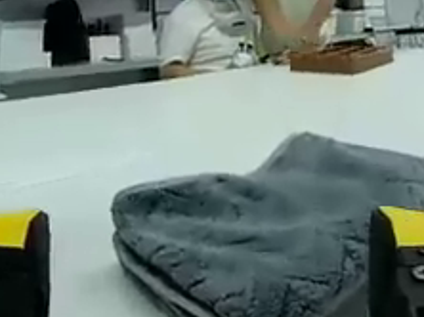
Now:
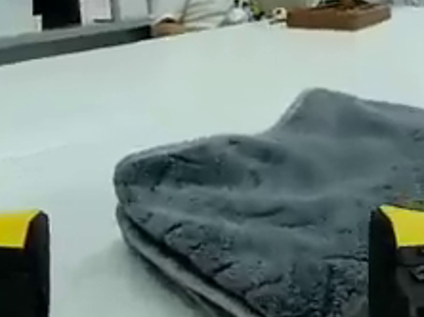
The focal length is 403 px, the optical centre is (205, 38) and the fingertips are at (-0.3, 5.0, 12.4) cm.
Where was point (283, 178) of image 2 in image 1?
[262, 212]
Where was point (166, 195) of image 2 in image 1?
[156, 223]
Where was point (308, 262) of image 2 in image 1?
[269, 280]
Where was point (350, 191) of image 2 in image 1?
[317, 224]
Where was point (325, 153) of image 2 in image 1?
[302, 191]
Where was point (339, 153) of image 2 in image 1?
[314, 191]
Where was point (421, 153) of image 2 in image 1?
[388, 193]
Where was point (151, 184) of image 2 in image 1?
[144, 213]
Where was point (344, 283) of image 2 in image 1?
[299, 300]
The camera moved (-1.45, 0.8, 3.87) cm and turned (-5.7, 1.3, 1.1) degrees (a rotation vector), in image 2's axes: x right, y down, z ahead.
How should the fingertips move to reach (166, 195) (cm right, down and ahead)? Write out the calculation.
Match in image 1: (156, 223)
Lens distortion: too large to triangulate
Depth by eye ≈ 23.4 cm
Right of the camera ≈ -2.4 cm
Down from the camera ≈ 9.6 cm
From the fingertips = (right, down, depth) - fingertips = (-2.4, 9.6, 23.4) - (-0.3, 5.0, 12.4) = (-2.1, 4.6, 11.0) cm
Would the fingertips close on that exact spot? no
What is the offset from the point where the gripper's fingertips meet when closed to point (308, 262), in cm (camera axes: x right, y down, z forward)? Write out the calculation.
Match in image 1: (269, 280)
Lens distortion: too large to triangulate
Depth by eye ≈ 15.6 cm
Right of the camera ≈ 4.6 cm
Down from the camera ≈ 10.0 cm
From the fingertips = (right, down, depth) - fingertips = (4.6, 10.0, 15.6) - (-0.3, 5.0, 12.4) = (4.9, 5.0, 3.2) cm
Would the fingertips close on that exact spot? no
